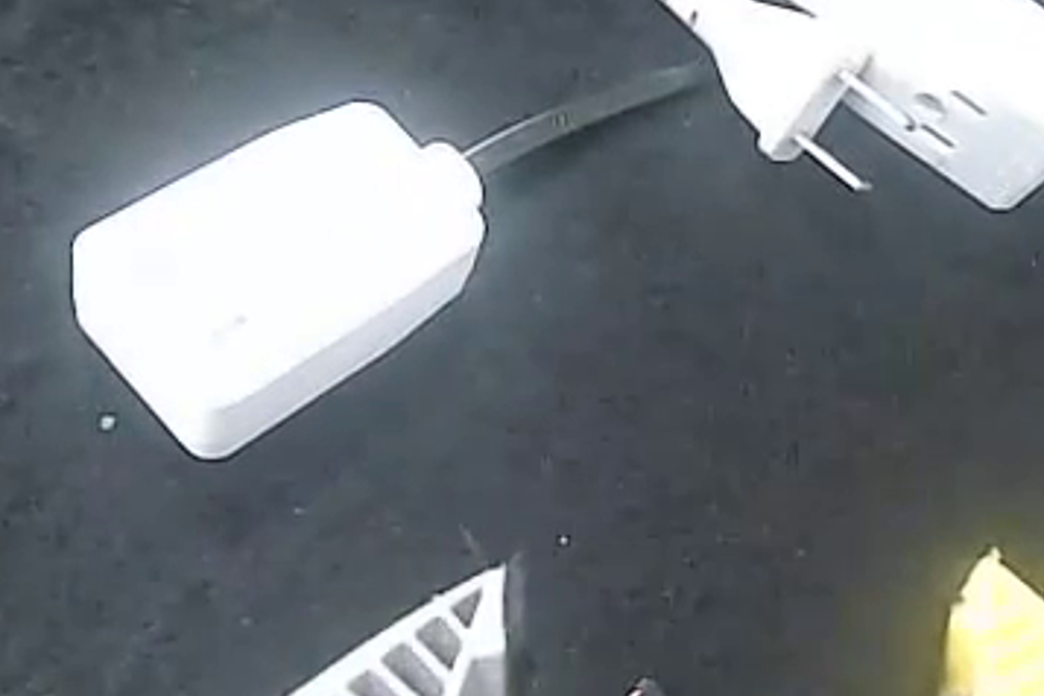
[request] Planning a pinch grasp: is the socket narrower than the 7 cm finger gap? Yes or no?
[reply] Yes
[request] farther from camera: the loose plug or the socket? Answer in a sentence.
[reply] Between the loose plug and the socket, the one lying at greater depth is the loose plug.
[request] Estimate the physical length of the socket from the picture. Answer in a sentence.
[reply] The maximum extent of the socket is roughly 5.5 cm.
